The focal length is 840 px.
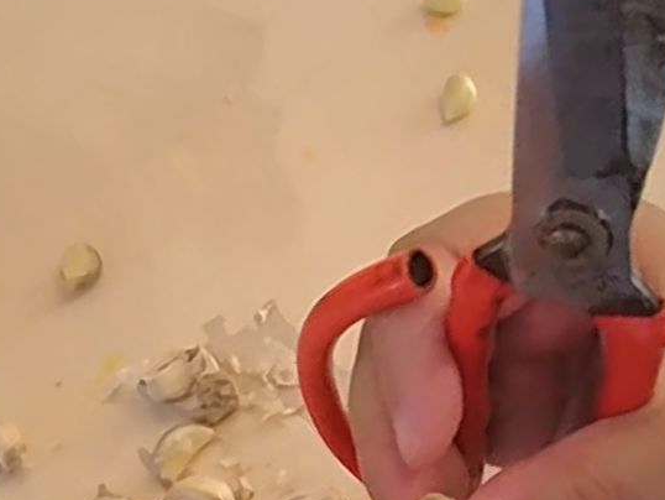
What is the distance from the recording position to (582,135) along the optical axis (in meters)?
0.117

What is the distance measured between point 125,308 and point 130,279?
1.5 cm

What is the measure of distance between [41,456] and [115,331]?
5.7 centimetres

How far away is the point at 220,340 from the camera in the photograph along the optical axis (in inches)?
13.37

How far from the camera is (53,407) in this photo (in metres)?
0.323

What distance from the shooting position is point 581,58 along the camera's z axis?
0.109 meters

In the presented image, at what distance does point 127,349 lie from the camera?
0.336m

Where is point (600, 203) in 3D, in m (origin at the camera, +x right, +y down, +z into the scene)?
(0.039, -0.007, 0.122)

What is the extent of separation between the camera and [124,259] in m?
0.365

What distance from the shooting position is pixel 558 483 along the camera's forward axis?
0.142 meters

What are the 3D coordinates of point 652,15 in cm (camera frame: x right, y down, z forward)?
(3.9, -2.8, 10.4)

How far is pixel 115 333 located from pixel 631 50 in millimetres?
271

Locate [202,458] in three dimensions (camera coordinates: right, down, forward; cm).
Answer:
(-4.8, 7.7, 30.7)

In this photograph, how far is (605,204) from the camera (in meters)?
0.122

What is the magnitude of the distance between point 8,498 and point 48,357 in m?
0.058

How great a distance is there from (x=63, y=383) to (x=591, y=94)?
0.268 meters

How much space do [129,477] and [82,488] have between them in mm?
17

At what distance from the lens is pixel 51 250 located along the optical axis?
0.369m
